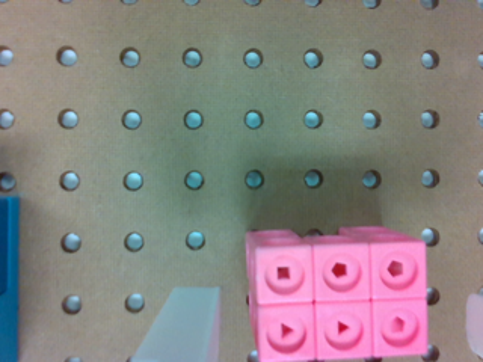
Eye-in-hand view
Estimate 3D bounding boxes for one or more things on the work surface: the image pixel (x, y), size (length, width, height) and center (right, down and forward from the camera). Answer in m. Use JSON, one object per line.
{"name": "pink plastic block", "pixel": [279, 269], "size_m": [0.021, 0.021, 0.040], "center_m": [0.013, 0.031, 0.178]}

